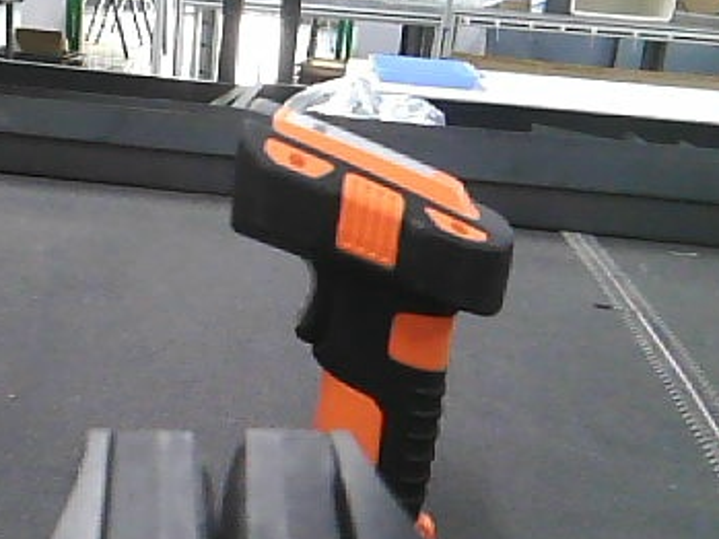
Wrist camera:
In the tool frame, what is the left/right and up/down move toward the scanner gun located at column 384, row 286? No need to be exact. It's 6 cm right and 7 cm down.
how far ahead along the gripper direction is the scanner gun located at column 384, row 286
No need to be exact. Still 22 cm.
